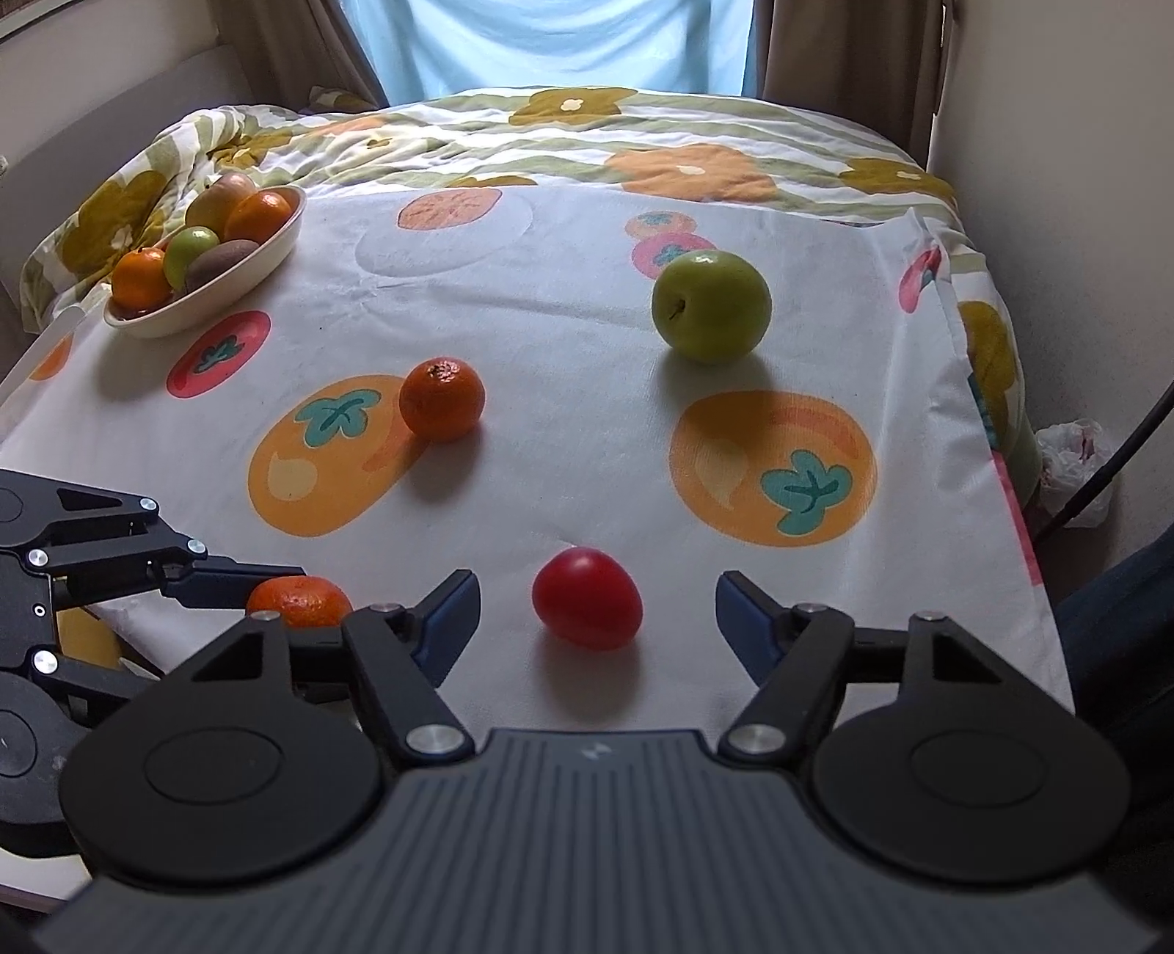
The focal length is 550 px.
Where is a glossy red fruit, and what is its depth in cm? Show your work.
Pixel: (585, 597)
Opposite edges: (549, 562), (629, 641)
Size in the image = sqrt((629 - 549)**2 + (641 - 562)**2) = 112 px
Physical size ~ 3.6 cm
Depth = focal length * physical size / size in the image = 550 * 3.6 / 112 = 17.7 cm
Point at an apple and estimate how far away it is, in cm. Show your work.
Pixel: (711, 299)
Opposite edges: (661, 272), (761, 338)
Size in the image = sqrt((761 - 661)**2 + (338 - 272)**2) = 120 px
Physical size ~ 5.4 cm
Depth = focal length * physical size / size in the image = 550 * 5.4 / 120 = 24.8 cm
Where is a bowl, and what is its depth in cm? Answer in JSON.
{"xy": [210, 299], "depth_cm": 29.6}
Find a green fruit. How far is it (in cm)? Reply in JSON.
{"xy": [189, 243], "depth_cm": 31.0}
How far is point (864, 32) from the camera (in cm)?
94.5
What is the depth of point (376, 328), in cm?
29.2
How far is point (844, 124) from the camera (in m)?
1.030
